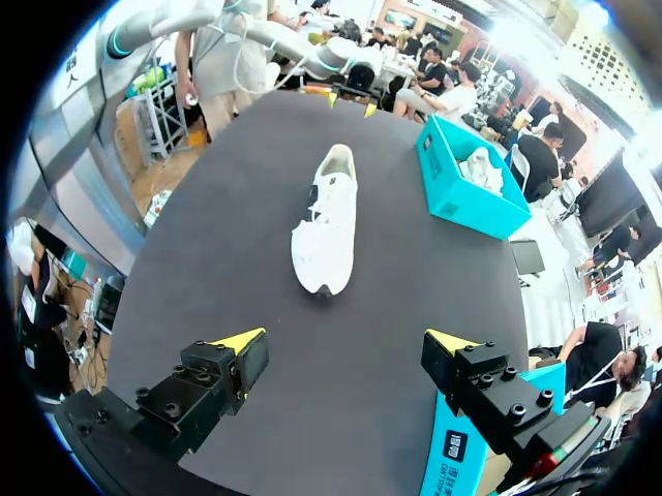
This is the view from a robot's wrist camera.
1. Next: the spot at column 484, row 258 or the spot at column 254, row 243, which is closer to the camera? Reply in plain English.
The spot at column 254, row 243, it seems.
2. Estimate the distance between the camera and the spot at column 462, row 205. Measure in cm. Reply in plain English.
It's 47.4 cm away.
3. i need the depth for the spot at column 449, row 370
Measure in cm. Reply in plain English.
The spot at column 449, row 370 sits about 7.5 cm away.
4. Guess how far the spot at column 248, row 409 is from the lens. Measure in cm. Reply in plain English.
The depth is 24.7 cm.
